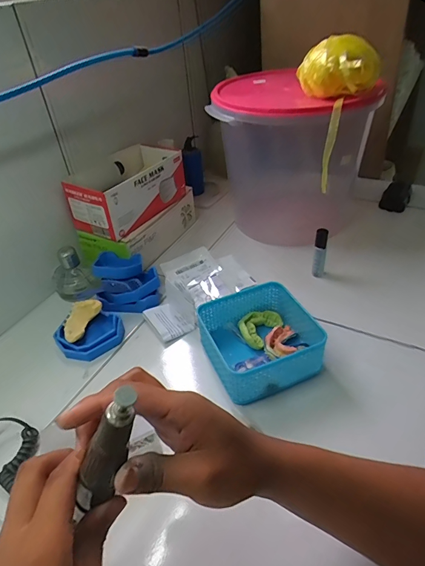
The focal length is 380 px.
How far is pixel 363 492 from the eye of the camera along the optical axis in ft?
0.941

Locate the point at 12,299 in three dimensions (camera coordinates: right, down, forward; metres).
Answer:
(-0.385, 0.031, 0.728)

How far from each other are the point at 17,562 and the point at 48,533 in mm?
18

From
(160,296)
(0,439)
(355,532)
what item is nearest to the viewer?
(355,532)

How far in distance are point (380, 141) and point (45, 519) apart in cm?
96.3

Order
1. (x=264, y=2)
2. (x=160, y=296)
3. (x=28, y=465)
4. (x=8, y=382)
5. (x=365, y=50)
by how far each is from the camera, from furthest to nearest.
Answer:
(x=264, y=2) > (x=8, y=382) > (x=160, y=296) > (x=365, y=50) > (x=28, y=465)

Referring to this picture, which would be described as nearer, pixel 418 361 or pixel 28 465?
pixel 28 465

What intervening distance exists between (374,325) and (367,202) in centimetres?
30.3

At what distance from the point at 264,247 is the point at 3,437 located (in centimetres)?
51.6

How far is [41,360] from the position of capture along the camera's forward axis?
74.3 cm

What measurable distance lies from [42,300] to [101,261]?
0.695ft

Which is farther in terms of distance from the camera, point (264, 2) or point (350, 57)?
point (264, 2)

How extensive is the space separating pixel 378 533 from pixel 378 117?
0.782m

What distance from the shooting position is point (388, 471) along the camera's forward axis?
31.0 centimetres

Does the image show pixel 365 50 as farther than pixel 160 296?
No

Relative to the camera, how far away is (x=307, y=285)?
662 mm

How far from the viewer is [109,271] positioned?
59.5cm

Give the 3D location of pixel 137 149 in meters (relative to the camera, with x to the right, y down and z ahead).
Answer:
(-0.143, -0.256, 0.724)

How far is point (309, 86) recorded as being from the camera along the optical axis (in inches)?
22.40

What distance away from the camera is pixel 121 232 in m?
0.617

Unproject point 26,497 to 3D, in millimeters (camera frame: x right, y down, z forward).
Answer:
(-113, 131, 230)

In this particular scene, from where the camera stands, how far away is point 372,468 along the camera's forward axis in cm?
30.8

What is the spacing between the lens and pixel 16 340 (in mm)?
726
